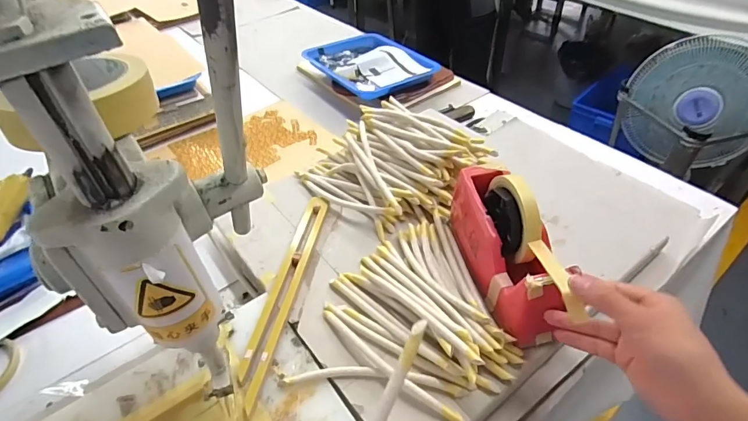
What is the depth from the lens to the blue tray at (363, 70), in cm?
100.8
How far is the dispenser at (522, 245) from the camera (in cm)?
48.2
